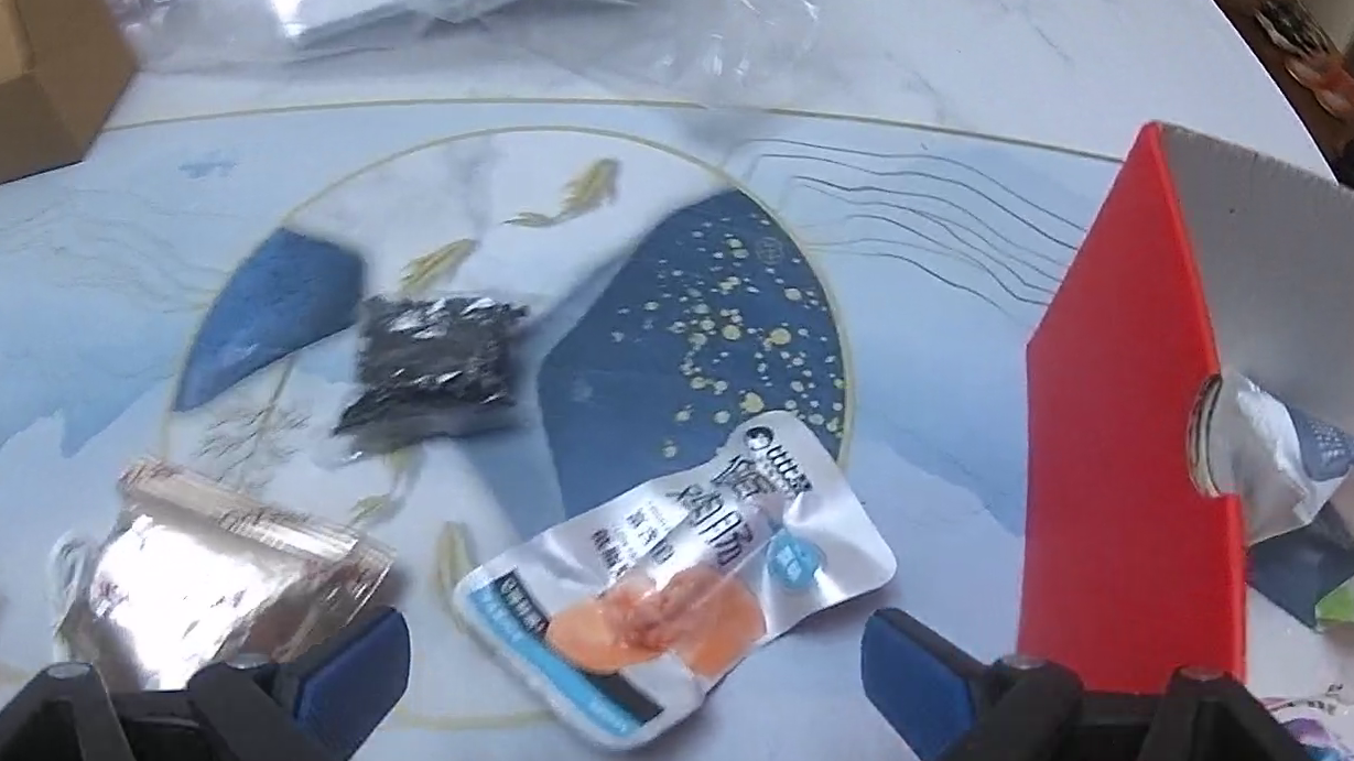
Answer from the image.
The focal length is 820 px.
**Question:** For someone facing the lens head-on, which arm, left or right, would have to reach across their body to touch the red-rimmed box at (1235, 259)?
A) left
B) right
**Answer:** B)

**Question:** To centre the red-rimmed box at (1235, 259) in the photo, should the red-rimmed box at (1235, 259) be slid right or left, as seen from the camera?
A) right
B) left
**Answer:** B)

